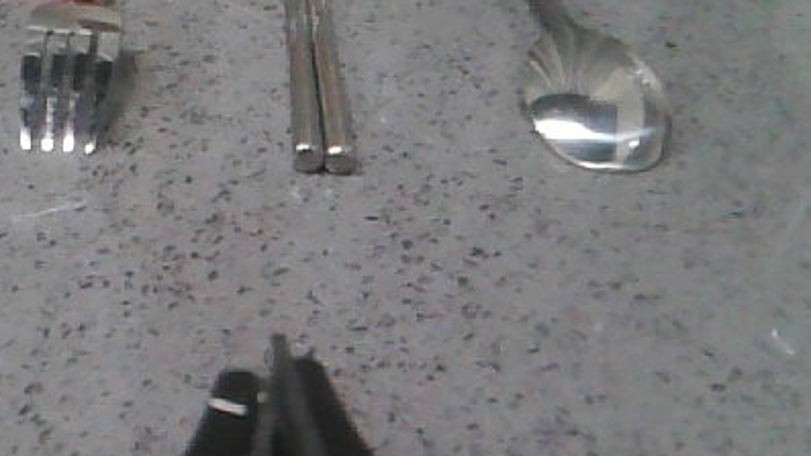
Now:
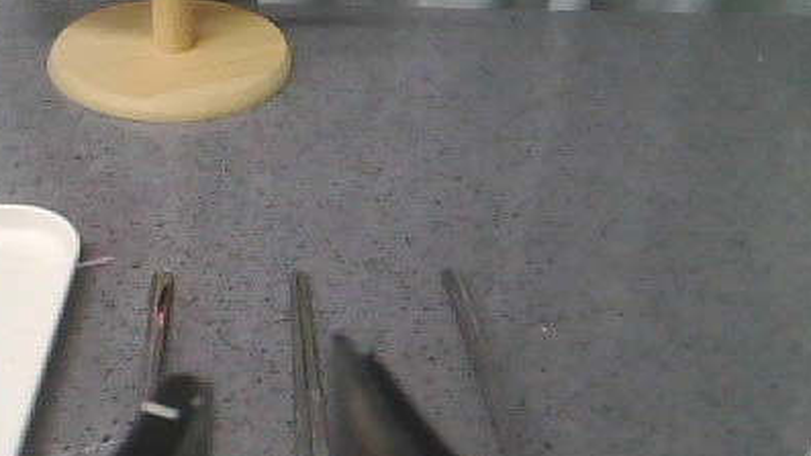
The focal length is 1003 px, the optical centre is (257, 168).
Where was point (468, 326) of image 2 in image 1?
out of view
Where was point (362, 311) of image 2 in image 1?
out of view
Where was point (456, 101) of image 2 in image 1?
out of view
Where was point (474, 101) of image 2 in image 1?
out of view
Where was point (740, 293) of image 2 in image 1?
out of view
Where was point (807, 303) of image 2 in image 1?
out of view
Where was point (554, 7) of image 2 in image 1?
out of view
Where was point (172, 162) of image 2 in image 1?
out of view
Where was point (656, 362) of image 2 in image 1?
out of view
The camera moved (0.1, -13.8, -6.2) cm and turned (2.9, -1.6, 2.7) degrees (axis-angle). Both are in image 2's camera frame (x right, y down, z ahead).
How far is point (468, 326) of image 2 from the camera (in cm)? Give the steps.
Same point in image 1: out of view, so can't triangulate
Depth ≈ 42.0 cm
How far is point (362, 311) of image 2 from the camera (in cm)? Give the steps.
Same point in image 1: out of view, so can't triangulate
Depth ≈ 43.0 cm
